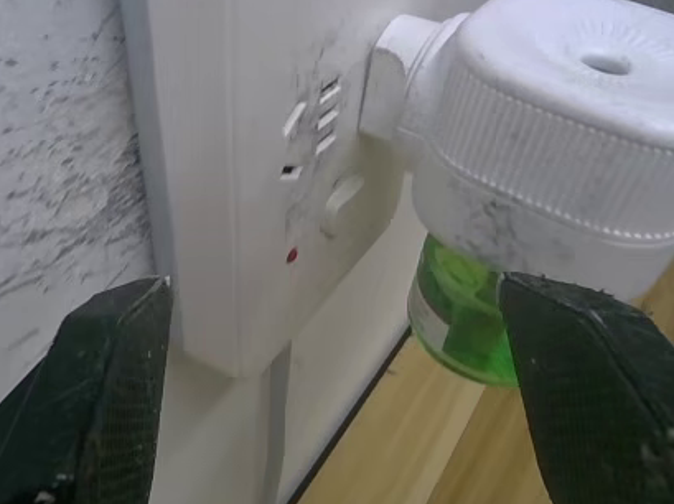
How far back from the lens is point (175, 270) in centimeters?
Depth: 13.7cm.

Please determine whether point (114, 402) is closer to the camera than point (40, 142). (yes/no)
Yes

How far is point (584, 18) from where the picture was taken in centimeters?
It's roughly 12.6cm from the lens.

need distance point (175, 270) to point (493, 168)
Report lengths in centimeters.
That's roughly 6.8cm.

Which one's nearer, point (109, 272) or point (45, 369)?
It's point (45, 369).

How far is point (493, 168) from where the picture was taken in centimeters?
I'd estimate 11.5cm.

